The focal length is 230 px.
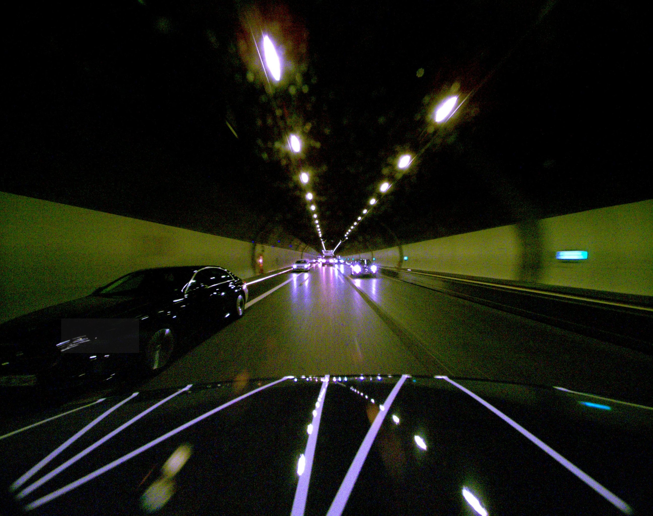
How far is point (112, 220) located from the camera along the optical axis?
7.13 metres

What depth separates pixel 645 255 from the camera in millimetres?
7229

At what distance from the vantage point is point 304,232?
41147 mm

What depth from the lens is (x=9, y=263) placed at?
194 inches

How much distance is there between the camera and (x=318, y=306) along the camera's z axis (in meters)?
7.98

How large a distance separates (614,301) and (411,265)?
2041 cm

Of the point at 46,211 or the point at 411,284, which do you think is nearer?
the point at 46,211

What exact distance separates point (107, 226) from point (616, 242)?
16768 mm

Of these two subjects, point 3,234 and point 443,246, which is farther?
point 443,246

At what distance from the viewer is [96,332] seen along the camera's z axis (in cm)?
283

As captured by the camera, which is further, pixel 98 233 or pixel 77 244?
pixel 98 233

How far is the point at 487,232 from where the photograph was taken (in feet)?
46.3

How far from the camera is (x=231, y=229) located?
15291 mm

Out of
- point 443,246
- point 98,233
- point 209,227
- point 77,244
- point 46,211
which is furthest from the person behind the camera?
point 443,246

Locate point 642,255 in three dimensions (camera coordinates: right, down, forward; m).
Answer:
(10.01, -0.17, 7.30)

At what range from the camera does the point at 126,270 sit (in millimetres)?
7772

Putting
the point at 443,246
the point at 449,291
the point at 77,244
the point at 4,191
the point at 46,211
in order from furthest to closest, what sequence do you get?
the point at 443,246 → the point at 449,291 → the point at 77,244 → the point at 46,211 → the point at 4,191

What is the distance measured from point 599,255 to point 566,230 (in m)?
1.51

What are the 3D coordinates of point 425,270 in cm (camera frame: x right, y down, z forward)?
(922, 99, 2164)

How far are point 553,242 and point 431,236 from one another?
11403mm

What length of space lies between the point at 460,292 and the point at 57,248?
1171cm

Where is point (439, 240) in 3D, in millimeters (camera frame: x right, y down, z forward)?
(9887, -1735, 20283)

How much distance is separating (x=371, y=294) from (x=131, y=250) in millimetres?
9112
